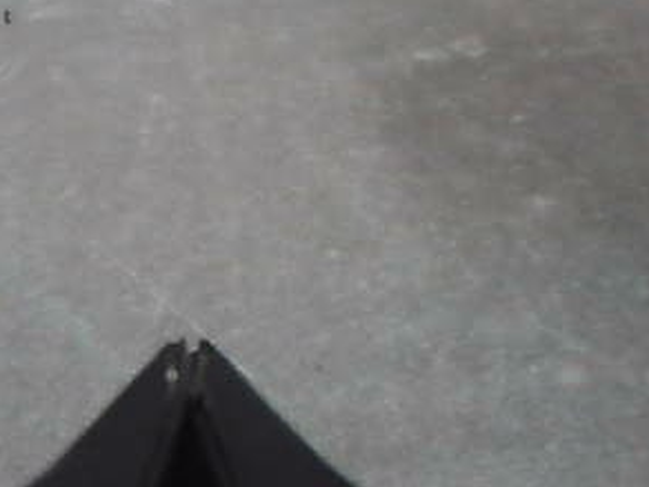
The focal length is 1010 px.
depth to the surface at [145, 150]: 0.371 metres
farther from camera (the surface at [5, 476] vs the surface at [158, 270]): The surface at [158, 270]
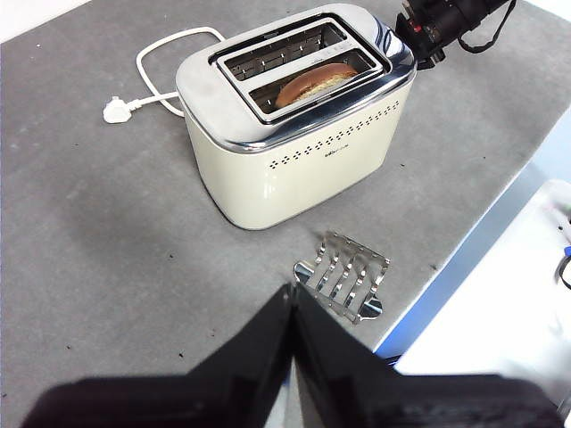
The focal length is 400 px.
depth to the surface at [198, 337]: 0.459 metres
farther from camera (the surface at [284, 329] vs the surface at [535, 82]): The surface at [535, 82]
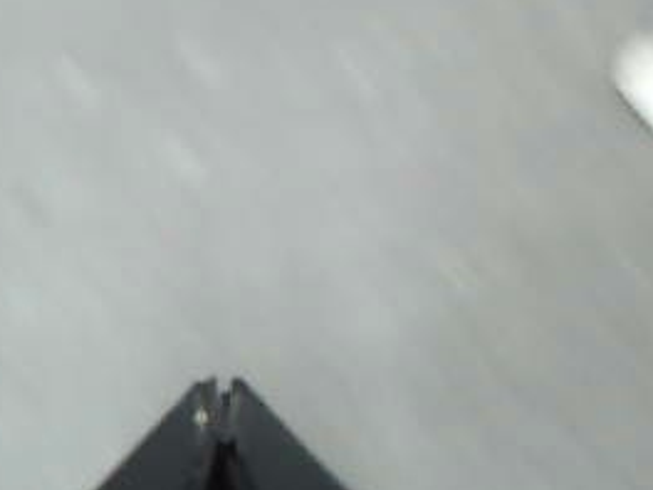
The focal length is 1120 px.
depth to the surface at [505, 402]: 0.445 metres
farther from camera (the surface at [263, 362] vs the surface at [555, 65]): The surface at [555, 65]
